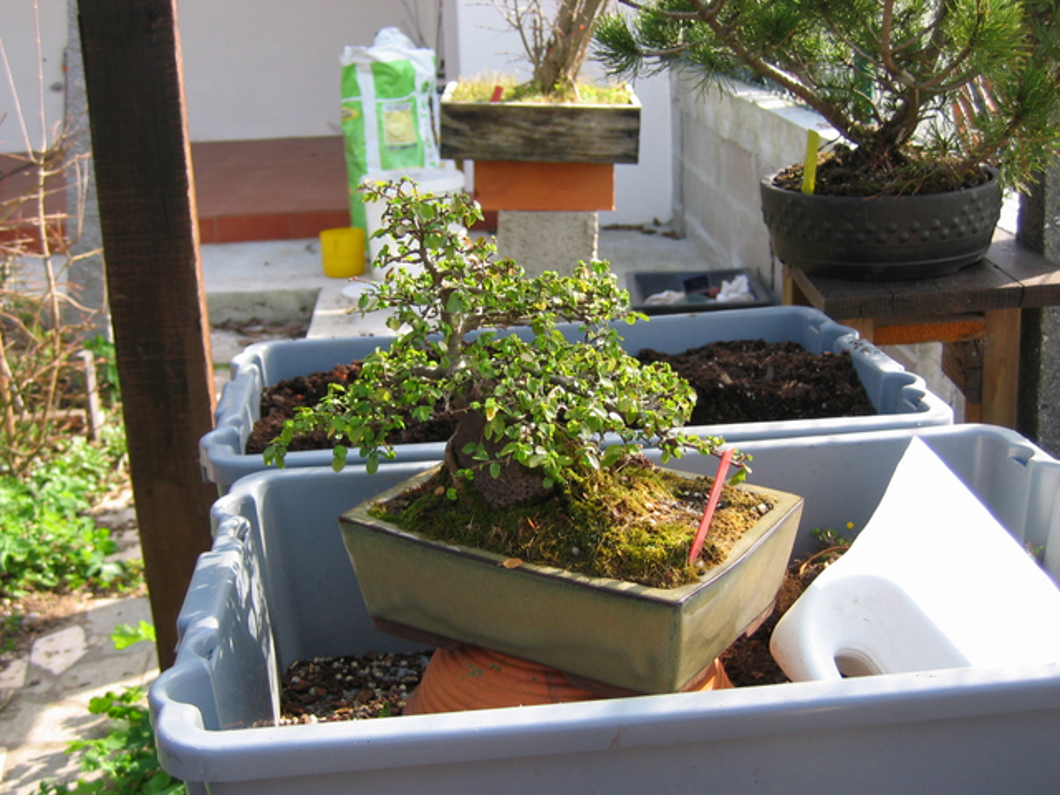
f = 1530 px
- camera to the orange pot stand near column 512, row 683 distance pls
In cm, please. Return JSON.
- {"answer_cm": 105}
- Which is nearer to us in this shot, the glazed ceramic bonsai pot near column 568, row 602 or the surface at column 855, row 491? Return JSON.
- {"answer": "glazed ceramic bonsai pot near column 568, row 602"}
- What is the depth separation between the surface at column 592, row 421 and the surface at column 337, row 673, the farther of the two? In cm, please. Return JSON.
- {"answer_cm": 20}
- What's the range from the camera to the surface at column 653, row 678? In cm, please. Return JSON.
- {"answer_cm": 98}
